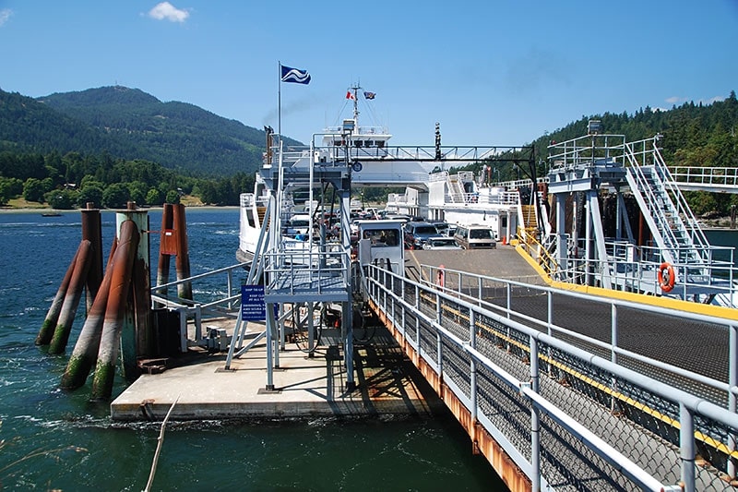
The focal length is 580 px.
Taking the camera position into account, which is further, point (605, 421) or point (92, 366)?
point (92, 366)

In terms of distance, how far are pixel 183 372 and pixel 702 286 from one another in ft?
50.1

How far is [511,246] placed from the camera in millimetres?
27391

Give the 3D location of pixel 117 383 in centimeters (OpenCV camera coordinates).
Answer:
(-822, 449, 1900)

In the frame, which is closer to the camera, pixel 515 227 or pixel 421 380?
pixel 421 380

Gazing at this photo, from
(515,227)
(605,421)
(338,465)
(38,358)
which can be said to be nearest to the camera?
(605,421)

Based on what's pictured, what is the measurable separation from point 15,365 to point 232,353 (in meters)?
9.85

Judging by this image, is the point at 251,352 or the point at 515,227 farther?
the point at 515,227

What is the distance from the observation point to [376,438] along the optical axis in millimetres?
14453

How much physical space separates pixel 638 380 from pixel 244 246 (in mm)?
44828

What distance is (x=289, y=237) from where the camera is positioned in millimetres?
32219

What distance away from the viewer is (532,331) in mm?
5316

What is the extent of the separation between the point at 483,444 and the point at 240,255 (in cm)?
4049

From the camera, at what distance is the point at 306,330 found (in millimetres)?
22297

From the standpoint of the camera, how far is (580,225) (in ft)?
95.1

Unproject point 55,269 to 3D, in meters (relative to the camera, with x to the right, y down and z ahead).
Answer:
(-26.86, 1.98, 49.84)

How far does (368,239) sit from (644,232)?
53.8ft

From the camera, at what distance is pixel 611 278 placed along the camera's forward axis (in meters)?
20.6

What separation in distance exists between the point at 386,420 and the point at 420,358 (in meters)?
4.95

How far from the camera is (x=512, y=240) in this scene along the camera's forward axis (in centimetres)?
2902

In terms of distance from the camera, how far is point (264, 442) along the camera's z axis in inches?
558

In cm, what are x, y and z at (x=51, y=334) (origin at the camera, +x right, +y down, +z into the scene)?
(-1322, 368, 2417)

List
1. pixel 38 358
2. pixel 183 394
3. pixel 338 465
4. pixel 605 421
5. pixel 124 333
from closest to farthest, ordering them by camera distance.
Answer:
pixel 605 421 < pixel 338 465 < pixel 183 394 < pixel 124 333 < pixel 38 358
